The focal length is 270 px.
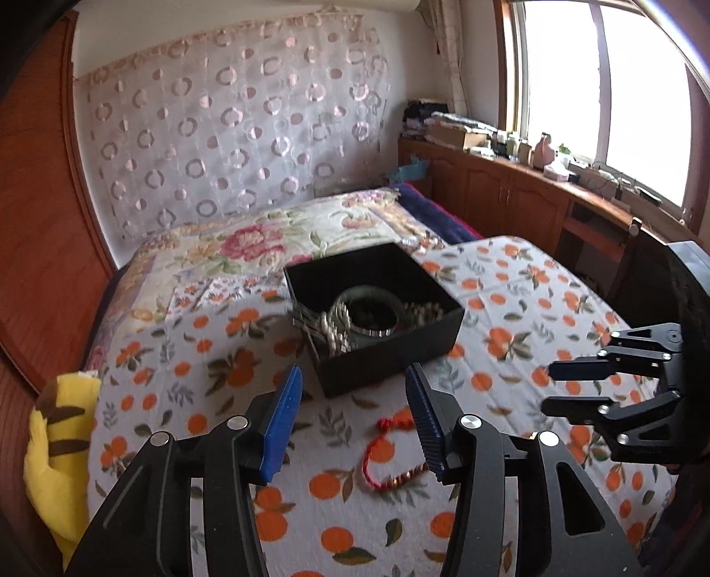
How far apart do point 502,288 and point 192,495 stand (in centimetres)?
40.0

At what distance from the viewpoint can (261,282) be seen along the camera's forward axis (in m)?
0.794

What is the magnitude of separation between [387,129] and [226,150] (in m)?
1.251

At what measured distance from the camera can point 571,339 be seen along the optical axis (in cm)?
24.3

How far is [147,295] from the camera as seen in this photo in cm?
71.5

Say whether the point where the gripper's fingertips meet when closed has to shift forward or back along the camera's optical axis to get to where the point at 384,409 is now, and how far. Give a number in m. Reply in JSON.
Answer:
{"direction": "forward", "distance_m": 0.076}

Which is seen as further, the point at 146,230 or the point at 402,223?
the point at 146,230

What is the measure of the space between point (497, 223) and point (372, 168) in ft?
3.658

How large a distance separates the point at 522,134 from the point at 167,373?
2241 millimetres

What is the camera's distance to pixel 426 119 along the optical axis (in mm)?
1674

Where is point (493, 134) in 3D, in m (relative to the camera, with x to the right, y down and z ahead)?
(0.945, -1.139, 1.418)

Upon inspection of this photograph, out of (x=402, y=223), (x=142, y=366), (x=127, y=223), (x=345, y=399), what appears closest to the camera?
(x=345, y=399)

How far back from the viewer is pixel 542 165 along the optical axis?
113.2 centimetres

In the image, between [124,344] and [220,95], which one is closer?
[124,344]

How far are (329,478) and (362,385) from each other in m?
0.083

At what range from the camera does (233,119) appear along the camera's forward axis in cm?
142.0

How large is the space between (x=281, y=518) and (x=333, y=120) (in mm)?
2151

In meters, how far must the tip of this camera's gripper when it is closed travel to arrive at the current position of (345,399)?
0.097

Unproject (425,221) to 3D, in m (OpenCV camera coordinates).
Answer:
(0.308, -0.352, 1.127)

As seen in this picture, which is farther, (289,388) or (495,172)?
(495,172)

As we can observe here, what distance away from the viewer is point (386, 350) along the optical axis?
200mm

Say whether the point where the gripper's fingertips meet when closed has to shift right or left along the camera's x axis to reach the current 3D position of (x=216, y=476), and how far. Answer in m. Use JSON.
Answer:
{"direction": "left", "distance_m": 0.034}

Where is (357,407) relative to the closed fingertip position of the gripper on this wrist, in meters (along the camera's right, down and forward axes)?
(0.003, 0.051, 0.079)

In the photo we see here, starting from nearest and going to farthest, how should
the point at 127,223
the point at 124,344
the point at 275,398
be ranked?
the point at 275,398
the point at 124,344
the point at 127,223

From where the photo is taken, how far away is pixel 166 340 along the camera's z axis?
26.9 centimetres

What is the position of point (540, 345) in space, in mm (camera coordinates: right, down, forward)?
(202, 47, 243)

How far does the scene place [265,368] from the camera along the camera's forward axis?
0.793 ft
